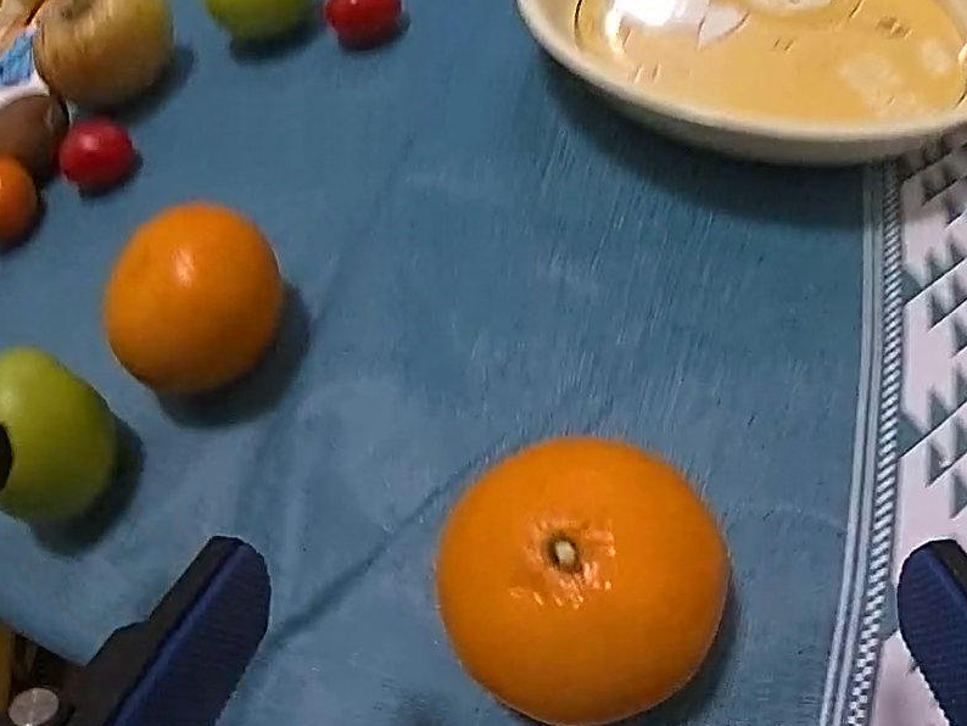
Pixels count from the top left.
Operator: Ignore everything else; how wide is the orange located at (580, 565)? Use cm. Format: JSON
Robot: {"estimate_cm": 5.8}
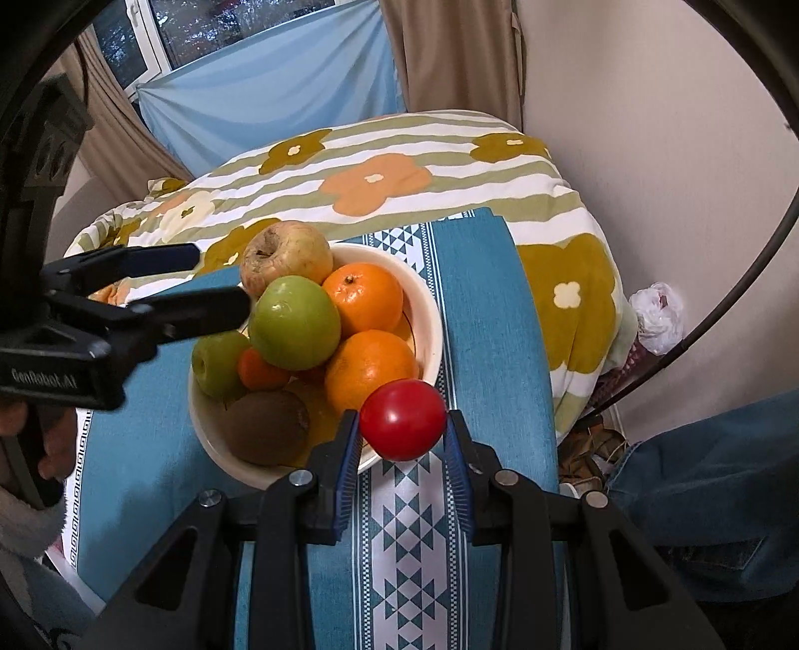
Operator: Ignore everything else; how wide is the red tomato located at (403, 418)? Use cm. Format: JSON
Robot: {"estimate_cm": 3.2}
